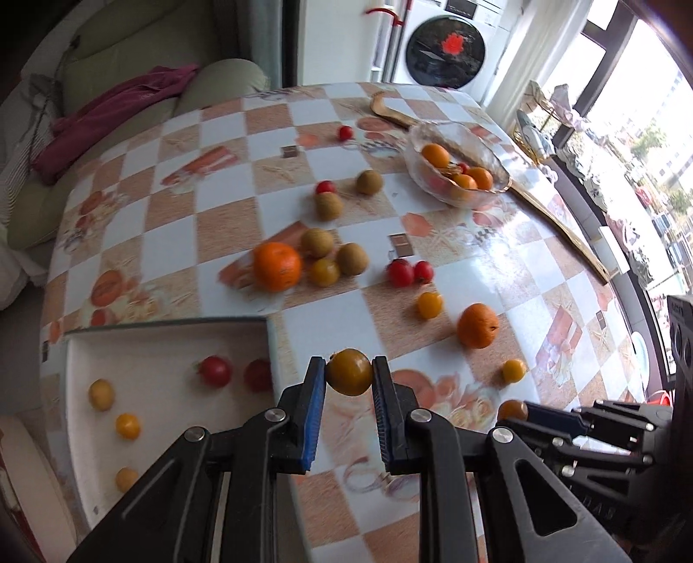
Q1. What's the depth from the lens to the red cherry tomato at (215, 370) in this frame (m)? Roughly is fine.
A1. Approximately 0.16 meters

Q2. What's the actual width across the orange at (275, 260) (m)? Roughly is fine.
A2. Approximately 0.04 meters

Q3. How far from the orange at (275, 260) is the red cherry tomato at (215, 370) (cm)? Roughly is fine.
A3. Approximately 9 centimeters

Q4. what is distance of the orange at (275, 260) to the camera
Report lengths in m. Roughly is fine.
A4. Approximately 0.19 meters

